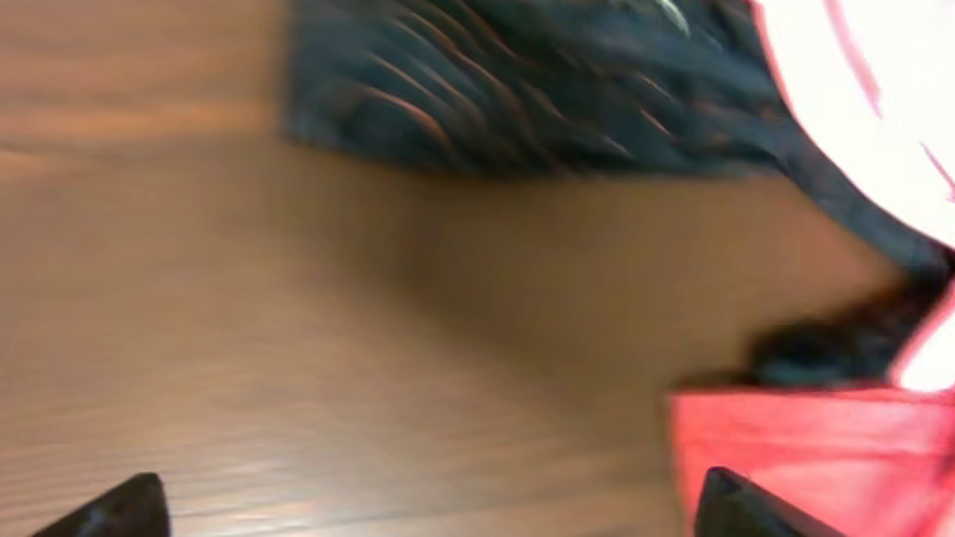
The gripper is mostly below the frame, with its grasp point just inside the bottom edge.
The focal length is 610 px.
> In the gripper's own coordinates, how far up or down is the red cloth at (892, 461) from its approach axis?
down 3.3 inches
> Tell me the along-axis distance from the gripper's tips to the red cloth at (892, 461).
4.6 inches
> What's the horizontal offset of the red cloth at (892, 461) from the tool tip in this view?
right 7.2 inches
